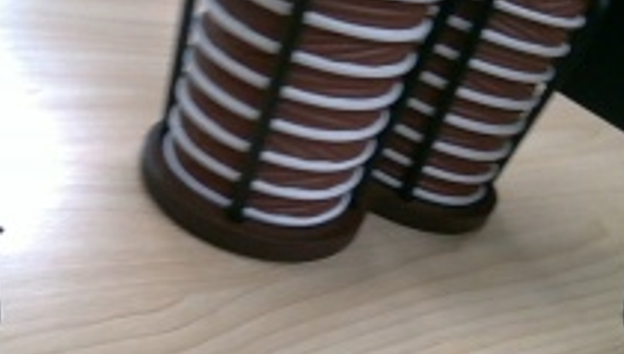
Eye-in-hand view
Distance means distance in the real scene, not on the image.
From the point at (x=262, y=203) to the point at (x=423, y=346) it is 0.083 metres.
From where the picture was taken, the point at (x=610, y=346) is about 0.296 metres away.
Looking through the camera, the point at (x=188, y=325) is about 0.218 metres away.
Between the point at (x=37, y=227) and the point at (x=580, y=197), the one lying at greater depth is the point at (x=580, y=197).
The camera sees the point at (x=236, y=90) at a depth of 0.238 metres.
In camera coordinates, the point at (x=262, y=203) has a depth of 0.257 metres.
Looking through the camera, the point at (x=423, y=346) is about 0.252 metres away.
